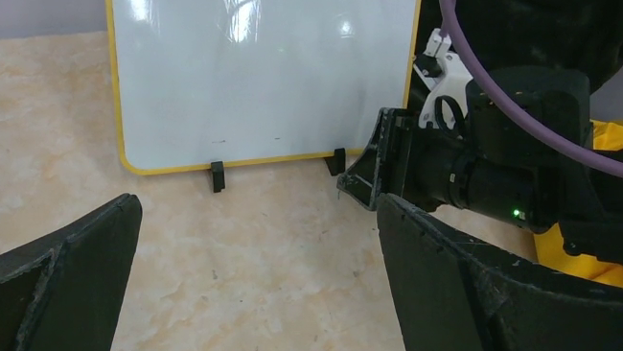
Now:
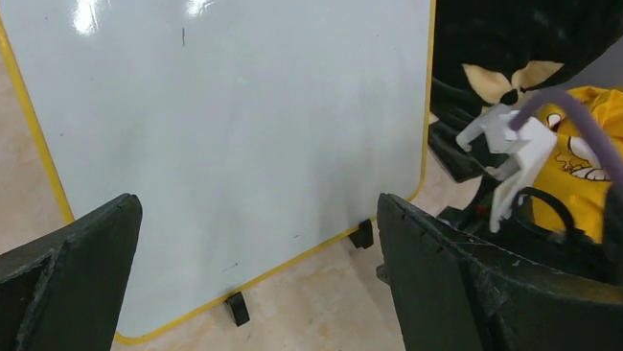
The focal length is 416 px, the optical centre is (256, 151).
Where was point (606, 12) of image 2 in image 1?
[600, 50]
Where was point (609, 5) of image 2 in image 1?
[602, 43]
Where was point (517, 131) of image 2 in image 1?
moved
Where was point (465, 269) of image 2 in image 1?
on the gripper
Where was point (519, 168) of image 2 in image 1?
moved
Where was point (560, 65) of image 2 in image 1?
hidden
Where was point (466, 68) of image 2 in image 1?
hidden
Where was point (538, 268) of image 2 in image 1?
on the gripper
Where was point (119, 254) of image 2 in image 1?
on the gripper
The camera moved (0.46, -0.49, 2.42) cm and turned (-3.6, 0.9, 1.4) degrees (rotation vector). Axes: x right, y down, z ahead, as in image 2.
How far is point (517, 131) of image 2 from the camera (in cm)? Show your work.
Match in image 1: it moved, so can't triangulate
Depth ≈ 25.6 cm
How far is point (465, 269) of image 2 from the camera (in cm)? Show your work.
Match in image 1: it moves with the camera, so can't triangulate
Depth ≈ 8.8 cm
